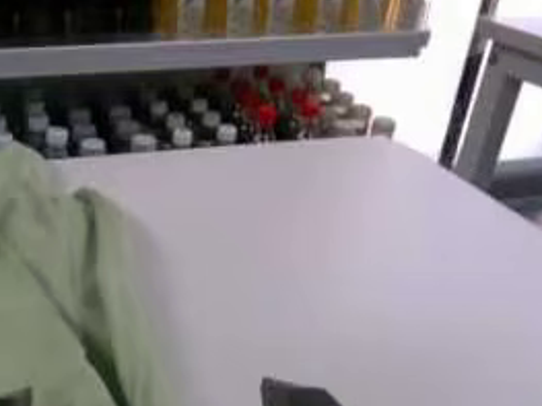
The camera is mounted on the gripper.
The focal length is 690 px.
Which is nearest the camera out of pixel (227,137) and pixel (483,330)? pixel (483,330)
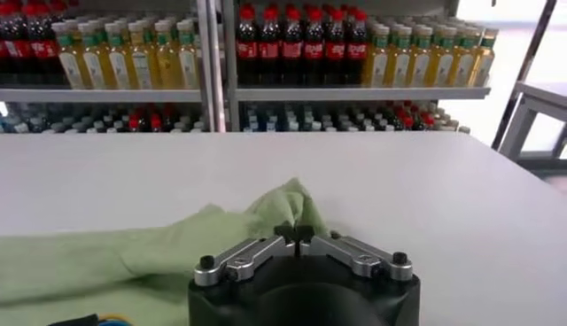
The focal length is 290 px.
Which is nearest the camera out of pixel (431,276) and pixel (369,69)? pixel (431,276)
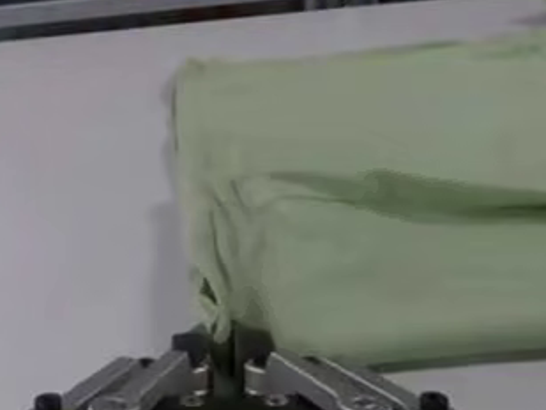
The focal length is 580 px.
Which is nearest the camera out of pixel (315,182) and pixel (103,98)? pixel (315,182)
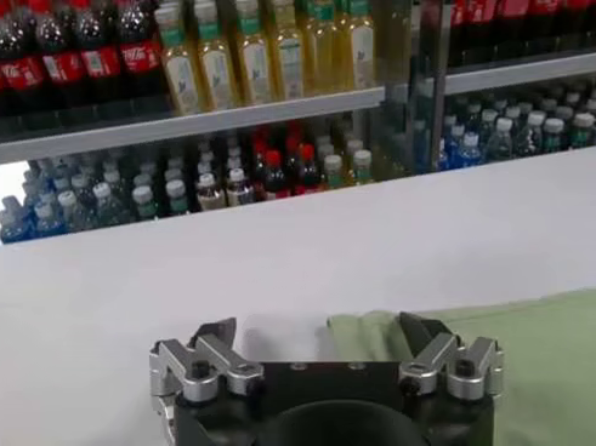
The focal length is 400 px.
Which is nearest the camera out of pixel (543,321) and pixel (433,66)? pixel (543,321)
